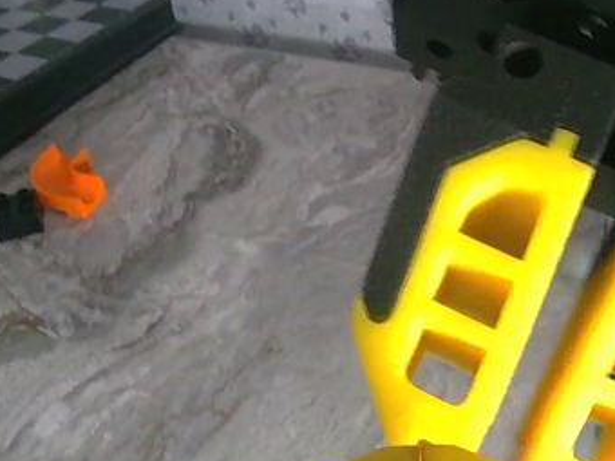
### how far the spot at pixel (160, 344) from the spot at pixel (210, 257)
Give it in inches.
Just about 3.2in.

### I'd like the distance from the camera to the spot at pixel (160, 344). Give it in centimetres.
The spot at pixel (160, 344) sits about 46.5cm away.

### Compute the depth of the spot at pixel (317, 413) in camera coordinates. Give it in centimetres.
41.3cm from the camera.

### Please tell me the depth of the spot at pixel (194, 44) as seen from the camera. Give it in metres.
About 0.781m.

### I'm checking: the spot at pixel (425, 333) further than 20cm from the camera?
No

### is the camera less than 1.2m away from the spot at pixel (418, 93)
Yes

